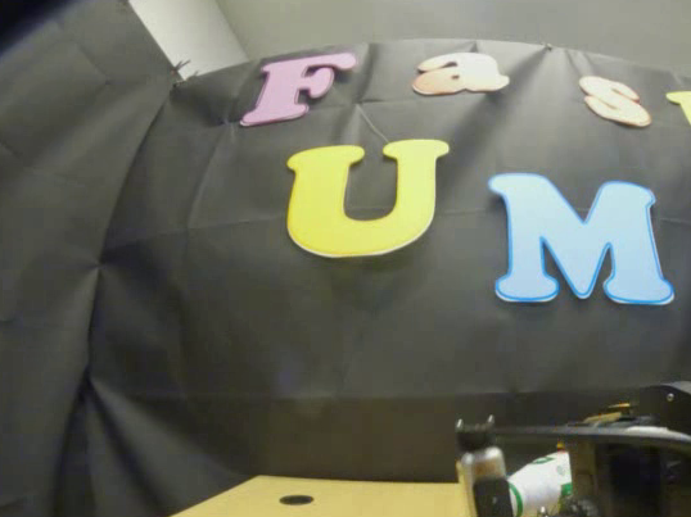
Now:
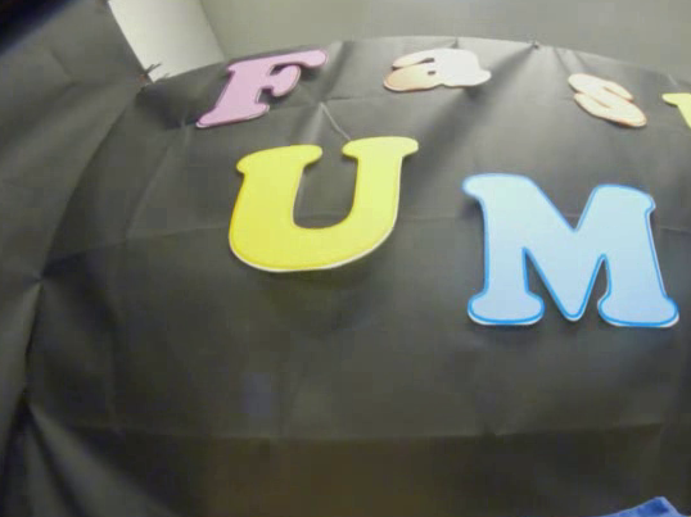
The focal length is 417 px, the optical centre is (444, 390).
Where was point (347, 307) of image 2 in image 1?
[393, 287]
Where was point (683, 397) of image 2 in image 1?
[679, 365]
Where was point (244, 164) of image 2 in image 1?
[294, 162]
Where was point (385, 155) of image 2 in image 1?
[421, 157]
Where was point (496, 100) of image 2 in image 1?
[515, 103]
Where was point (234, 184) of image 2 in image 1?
[287, 180]
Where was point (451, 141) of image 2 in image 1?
[476, 143]
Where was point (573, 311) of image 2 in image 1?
[583, 290]
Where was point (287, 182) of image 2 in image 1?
[335, 179]
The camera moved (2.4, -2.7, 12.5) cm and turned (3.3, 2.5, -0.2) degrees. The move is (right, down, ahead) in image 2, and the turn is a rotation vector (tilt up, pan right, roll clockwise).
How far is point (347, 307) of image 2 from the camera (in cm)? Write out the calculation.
Same point in image 1: (393, 287)
Lens distortion: too large to triangulate
Depth by eye ≈ 60.2 cm
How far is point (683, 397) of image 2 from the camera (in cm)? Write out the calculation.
Same point in image 1: (679, 365)
Lens distortion: too large to triangulate
Depth by eye ≈ 62.8 cm
